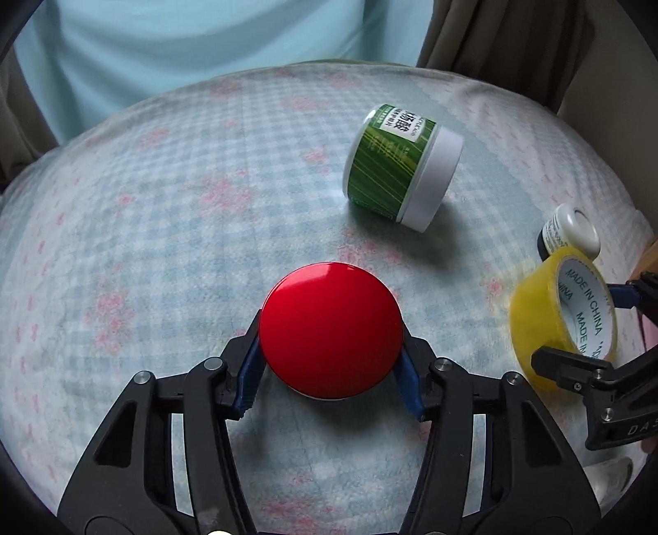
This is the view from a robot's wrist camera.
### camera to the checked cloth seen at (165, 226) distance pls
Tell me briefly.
Depth: 14.9 cm.

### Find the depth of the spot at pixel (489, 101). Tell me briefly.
Roughly 33.6 cm.

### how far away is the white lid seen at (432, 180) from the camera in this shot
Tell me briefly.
Estimated at 11.7 cm.

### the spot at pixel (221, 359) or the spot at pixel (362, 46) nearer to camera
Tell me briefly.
Should be the spot at pixel (221, 359).

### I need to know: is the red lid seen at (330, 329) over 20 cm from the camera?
no

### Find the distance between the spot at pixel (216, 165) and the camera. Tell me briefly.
About 18.6 cm.

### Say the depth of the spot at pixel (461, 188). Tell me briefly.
Roughly 18.9 cm.

